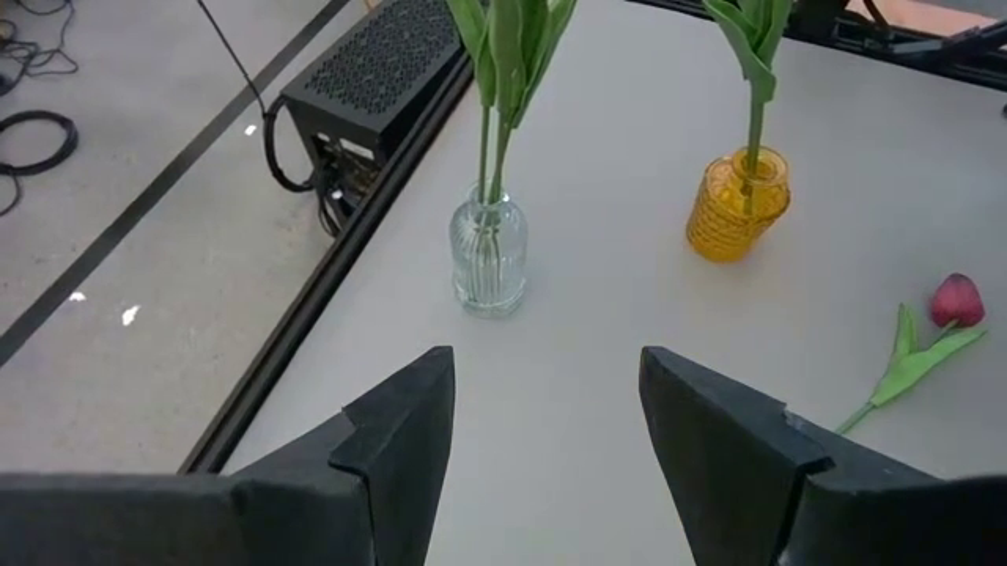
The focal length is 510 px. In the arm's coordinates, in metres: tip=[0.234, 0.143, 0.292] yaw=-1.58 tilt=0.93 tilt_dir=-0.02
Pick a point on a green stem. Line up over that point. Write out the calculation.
Green stem: at (866, 409)
Going straight down, the gripper lands at: (520, 548)
Offset right in the image: about 0.281 m
Offset up in the image: about 0.099 m
Image right, in the arm's axes = (cos(yaw), sin(yaw)) = (cos(-1.58), sin(-1.58)) = (-0.009, -1.000)
Image up, in the arm's axes = (-sin(yaw), cos(yaw)) = (1.000, -0.009)
Move = offset right * image right + offset up * image up = 0.281 * (-0.009, -1.000) + 0.099 * (1.000, -0.009) = (0.096, -0.282) m
New position = tip + move = (0.234, 0.143) + (0.096, -0.282) = (0.330, -0.139) m
Length of the move = sqrt(0.096^2 + (-0.282)^2) = 0.298 m
Lined up to begin with (within 0.02 m)? 0.298 >= 0.02, so no
